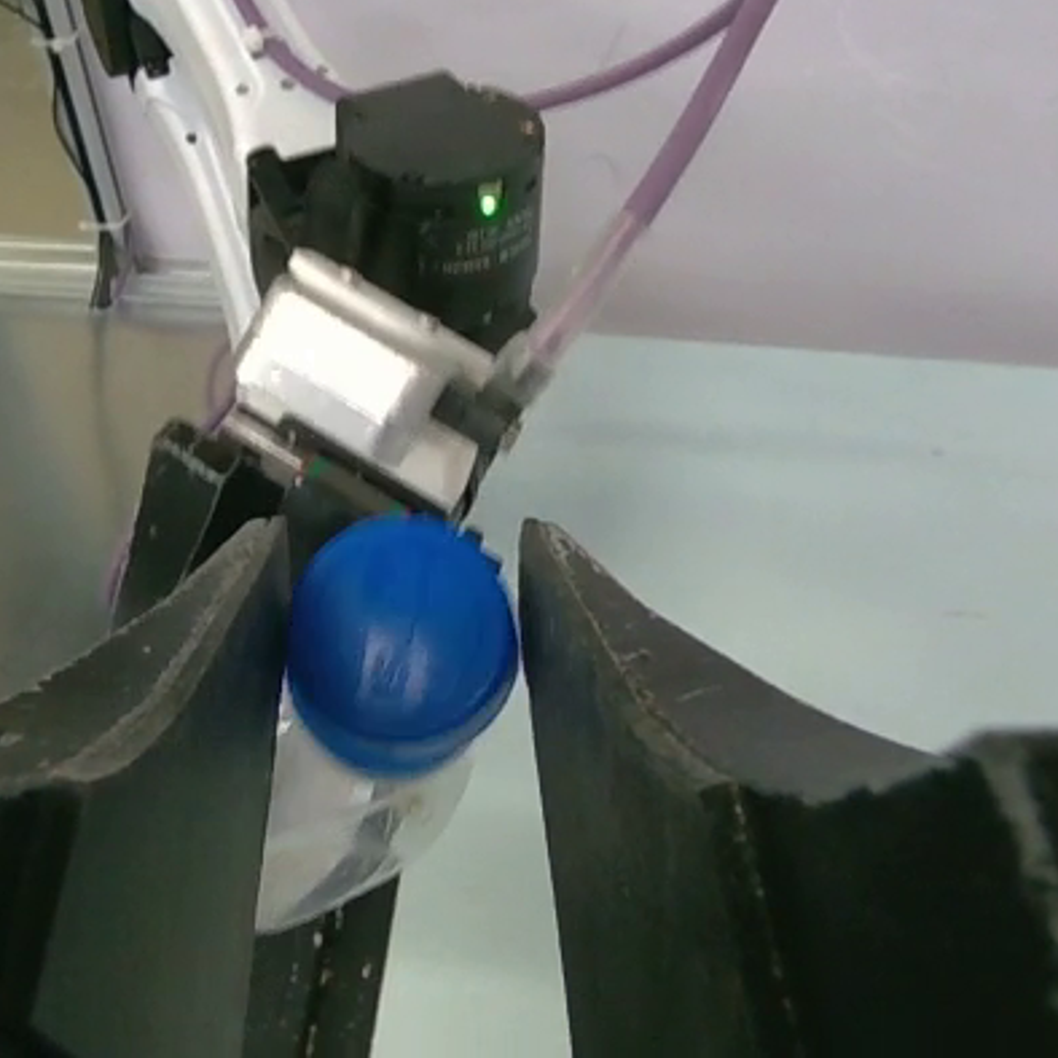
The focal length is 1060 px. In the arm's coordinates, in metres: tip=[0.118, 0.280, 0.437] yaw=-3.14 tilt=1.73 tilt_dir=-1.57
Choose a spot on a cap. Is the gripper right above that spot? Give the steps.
Cap: pixel (401, 643)
Where the gripper would land: below the picture
Gap right in the picture ≈ 0.000 m
Gap up in the picture ≈ -0.022 m (measured parallel to the ground, though from here the point appears above the landing spot)
Picture right, in the arm's axes = (cos(yaw), sin(yaw)) = (cos(-3.14), sin(-3.14)) = (-1.000, -0.002)
Picture up, in the arm's axes = (-sin(yaw), cos(yaw)) = (0.002, -1.000)
Move = gap right · picture right + gap up · picture up = 0.000 · (-1.000, -0.002) + (-0.022) · (0.002, -1.000) = (0.000, 0.022) m
Goal = tip + move = (0.118, 0.280) + (0.000, 0.022) = (0.118, 0.302) m
Length of the move = √(0.000² + 0.022²) = 0.022 m
Lined up (within 0.02 m)? 0.022 ≥ 0.02, so no
